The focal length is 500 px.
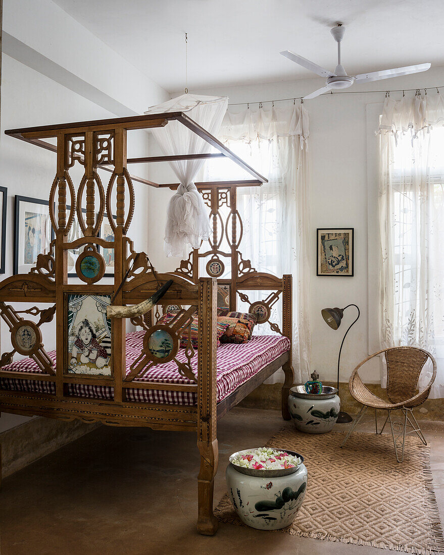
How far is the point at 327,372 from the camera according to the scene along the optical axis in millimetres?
5598

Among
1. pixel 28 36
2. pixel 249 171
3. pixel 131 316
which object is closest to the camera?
pixel 131 316

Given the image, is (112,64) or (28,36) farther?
(112,64)

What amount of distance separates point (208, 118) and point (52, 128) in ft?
4.71

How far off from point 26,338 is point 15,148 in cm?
158

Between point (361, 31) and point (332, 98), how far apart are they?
42.8 inches

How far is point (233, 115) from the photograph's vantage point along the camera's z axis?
583cm

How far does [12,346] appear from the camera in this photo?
378 cm

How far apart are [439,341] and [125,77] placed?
4.29 m

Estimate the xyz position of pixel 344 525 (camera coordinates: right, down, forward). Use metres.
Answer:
(0.73, 1.47, 2.94)

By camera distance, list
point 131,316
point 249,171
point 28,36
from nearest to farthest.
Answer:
point 131,316, point 28,36, point 249,171

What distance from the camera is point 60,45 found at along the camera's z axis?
409 cm

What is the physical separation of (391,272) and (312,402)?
169 centimetres

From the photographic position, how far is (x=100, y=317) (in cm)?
308

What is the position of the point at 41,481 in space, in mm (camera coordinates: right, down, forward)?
(-1298, 1467, 3564)

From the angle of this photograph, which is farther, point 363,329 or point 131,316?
point 363,329

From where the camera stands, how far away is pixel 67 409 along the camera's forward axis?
3186 millimetres

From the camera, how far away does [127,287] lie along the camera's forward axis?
306 centimetres

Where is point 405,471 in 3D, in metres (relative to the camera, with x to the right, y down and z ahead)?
(1.41, 1.48, 3.79)

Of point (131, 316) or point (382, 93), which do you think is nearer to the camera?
point (131, 316)

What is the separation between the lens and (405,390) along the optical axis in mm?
4570

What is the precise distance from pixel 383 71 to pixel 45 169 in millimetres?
2874

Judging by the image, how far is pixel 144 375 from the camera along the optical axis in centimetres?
308
